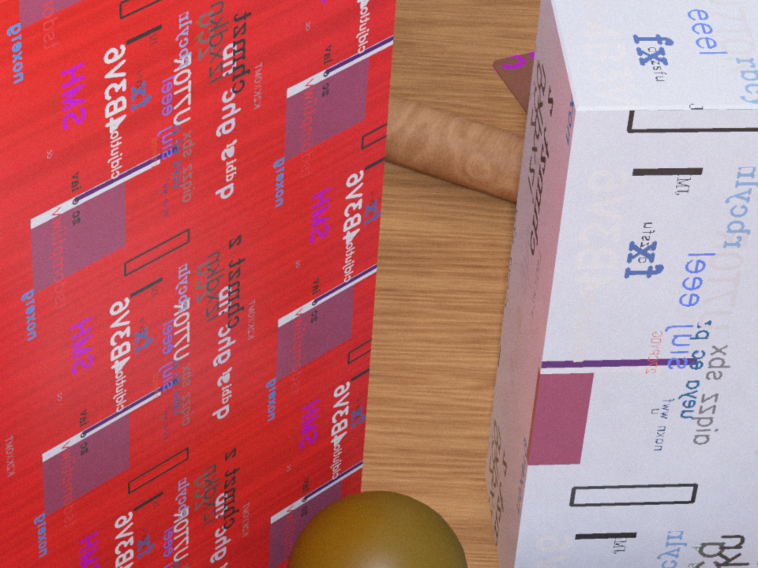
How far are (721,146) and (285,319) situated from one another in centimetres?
13.3

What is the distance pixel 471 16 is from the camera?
1059 millimetres

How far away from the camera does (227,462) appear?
2.458 ft

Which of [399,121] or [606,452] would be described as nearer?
[606,452]

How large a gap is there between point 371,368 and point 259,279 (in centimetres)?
19.8

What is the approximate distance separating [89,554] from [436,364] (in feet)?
0.698

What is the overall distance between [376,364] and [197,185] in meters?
0.248

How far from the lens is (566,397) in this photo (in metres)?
0.754

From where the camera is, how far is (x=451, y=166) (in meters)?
0.964

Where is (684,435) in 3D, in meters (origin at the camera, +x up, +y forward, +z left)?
(-0.045, 0.769, -0.092)

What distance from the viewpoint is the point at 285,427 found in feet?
2.496

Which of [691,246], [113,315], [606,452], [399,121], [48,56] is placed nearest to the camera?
[48,56]

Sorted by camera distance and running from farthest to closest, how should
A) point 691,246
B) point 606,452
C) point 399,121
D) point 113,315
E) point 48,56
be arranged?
point 399,121 → point 606,452 → point 691,246 → point 113,315 → point 48,56

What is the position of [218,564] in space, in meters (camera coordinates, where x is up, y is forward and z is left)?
(-0.085, 0.776, 0.049)

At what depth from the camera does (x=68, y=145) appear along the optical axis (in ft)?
2.041

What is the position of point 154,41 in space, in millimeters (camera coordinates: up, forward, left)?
(59, 623, 55)

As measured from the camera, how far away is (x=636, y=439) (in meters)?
0.769

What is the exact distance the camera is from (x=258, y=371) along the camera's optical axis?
2.409ft

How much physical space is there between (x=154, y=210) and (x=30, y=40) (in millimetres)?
80

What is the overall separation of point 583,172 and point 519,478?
0.428ft

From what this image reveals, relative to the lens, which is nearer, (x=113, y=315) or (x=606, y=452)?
(x=113, y=315)

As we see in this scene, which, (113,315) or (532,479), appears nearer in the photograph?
(113,315)

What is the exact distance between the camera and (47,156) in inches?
24.37
